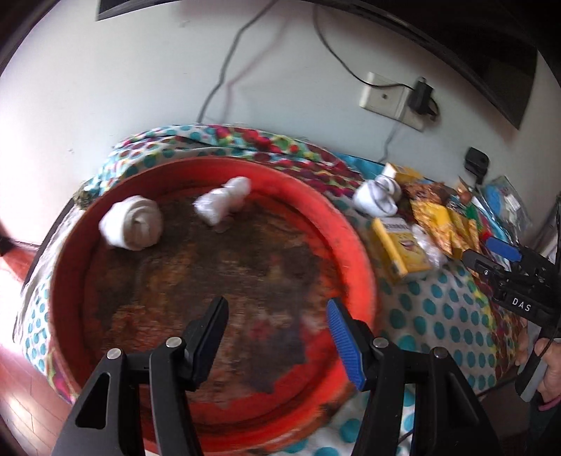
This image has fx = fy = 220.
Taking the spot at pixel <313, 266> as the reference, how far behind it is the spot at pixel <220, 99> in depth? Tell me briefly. The spot at pixel <220, 99> sits 0.115 m further back.
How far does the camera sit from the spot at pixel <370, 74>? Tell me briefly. Its depth is about 0.296 m.
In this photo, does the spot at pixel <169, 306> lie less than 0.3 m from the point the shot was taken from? Yes.
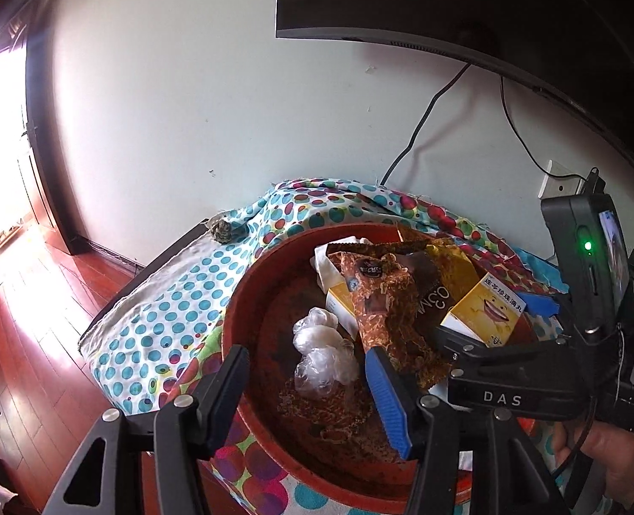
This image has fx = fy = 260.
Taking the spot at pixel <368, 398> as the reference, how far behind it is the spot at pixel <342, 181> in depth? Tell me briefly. The spot at pixel <342, 181> sits 0.269 m further back.
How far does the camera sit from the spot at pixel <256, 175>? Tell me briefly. Its depth is about 0.574 m.
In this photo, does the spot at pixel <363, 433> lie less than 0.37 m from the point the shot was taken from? Yes.
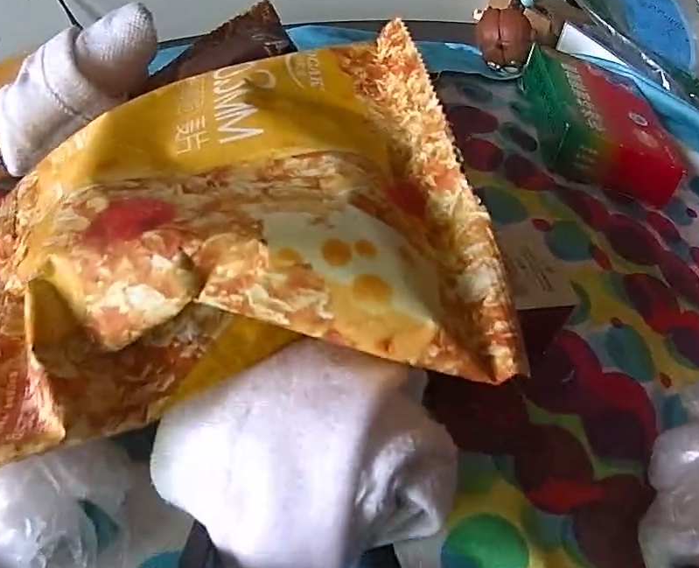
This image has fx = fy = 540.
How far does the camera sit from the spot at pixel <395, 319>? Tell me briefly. Its depth is about 0.098 m.
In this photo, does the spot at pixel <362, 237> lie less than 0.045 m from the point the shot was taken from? No.
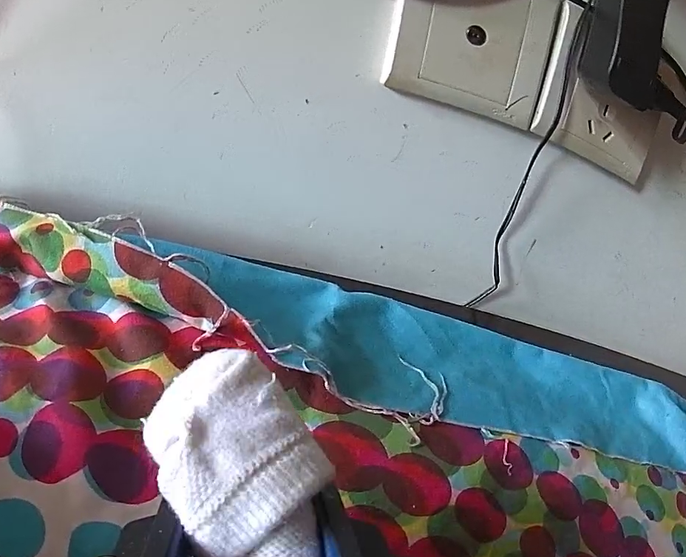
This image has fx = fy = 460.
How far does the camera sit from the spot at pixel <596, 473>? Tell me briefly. Its depth is about 0.192 m.
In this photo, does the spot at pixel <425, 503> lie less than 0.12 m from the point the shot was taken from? No.
